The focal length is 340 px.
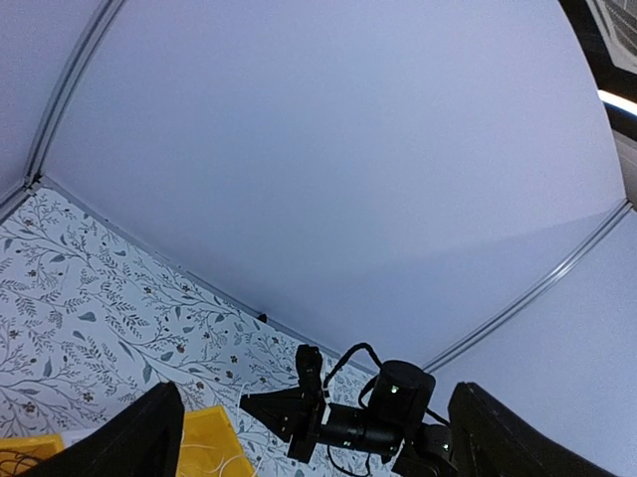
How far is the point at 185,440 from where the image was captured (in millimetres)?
423

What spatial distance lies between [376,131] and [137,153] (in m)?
0.439

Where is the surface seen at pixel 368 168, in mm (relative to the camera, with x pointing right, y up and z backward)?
(99, 122, -618)

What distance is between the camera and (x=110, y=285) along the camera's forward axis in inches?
20.48

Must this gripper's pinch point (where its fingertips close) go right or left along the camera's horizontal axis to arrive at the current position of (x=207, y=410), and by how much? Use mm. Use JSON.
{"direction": "left", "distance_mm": 151}

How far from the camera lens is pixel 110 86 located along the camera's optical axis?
1.577 ft

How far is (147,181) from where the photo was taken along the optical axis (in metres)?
0.590

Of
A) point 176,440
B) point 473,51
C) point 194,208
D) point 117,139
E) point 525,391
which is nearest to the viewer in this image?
point 176,440

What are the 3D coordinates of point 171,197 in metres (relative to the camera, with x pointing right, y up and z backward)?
(-0.277, 0.071, -0.613)

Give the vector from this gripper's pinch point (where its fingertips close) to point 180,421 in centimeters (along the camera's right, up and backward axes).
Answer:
(-4.6, -1.2, -0.3)

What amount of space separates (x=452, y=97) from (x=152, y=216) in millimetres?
620

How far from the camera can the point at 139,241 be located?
0.645 meters

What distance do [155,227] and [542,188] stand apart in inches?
34.22

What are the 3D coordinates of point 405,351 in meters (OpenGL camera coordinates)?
(0.270, -0.352, -0.950)

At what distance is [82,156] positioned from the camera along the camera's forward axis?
0.542 m

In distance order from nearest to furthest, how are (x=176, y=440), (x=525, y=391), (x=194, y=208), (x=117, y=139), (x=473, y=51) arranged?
(x=176, y=440)
(x=473, y=51)
(x=117, y=139)
(x=194, y=208)
(x=525, y=391)

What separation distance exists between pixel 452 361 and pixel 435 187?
24.41 inches

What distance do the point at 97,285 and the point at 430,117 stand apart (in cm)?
66.1

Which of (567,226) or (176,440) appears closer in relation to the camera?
(176,440)

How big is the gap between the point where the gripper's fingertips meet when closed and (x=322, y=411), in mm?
304

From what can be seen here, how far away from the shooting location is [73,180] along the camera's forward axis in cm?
56.6

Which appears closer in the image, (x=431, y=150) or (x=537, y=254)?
(x=431, y=150)

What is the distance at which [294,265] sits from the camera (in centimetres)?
73.0

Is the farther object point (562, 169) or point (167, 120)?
point (562, 169)

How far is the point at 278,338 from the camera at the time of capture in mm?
763

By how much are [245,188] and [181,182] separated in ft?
0.403

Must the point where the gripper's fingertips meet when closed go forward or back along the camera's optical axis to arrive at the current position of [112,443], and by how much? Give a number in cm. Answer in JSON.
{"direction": "back", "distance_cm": 3.5}
